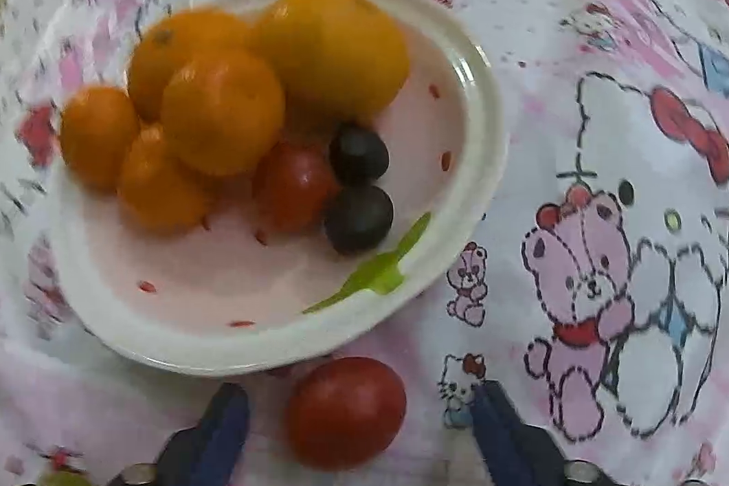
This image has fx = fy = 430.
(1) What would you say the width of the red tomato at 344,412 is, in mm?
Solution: 37 millimeters.
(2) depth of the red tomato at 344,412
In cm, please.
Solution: 11 centimeters.
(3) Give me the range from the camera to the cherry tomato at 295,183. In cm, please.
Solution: 14 centimeters.
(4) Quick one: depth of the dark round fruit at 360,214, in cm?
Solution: 14 centimeters.
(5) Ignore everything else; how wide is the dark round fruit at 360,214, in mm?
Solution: 24 millimeters.
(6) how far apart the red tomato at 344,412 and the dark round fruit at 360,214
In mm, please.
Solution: 64 millimeters.
